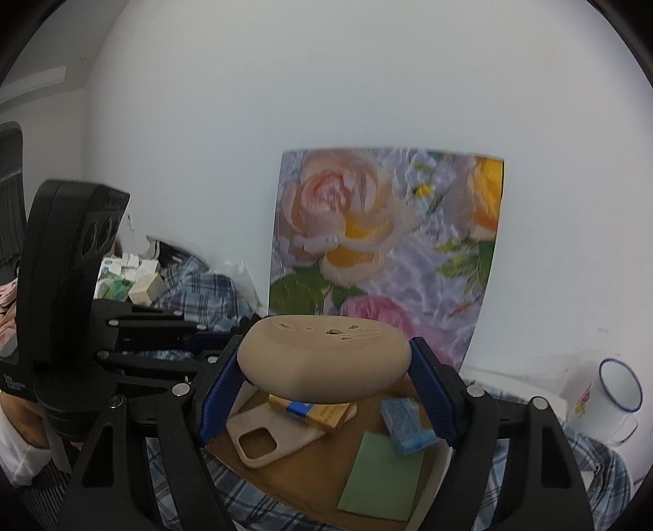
**Question:** Answer this for the image: point x=372, y=169 closer to the camera than point x=184, y=279? Write 1 for yes and 0 for no.
**Answer:** 1

**Question:** Which sits closer to the camera, the shallow cardboard tray at x=302, y=474 or the beige phone case at x=269, y=437, in this frame?
**Answer:** the shallow cardboard tray

**Question:** Could you tell me how far apart point x=134, y=361 and the shallow cardboard tray at x=302, y=474 really are?
**Answer:** 7.8 inches

**Question:** What distance is the blue sponge at x=405, y=425 from the camera at?
**Answer:** 8.1 inches

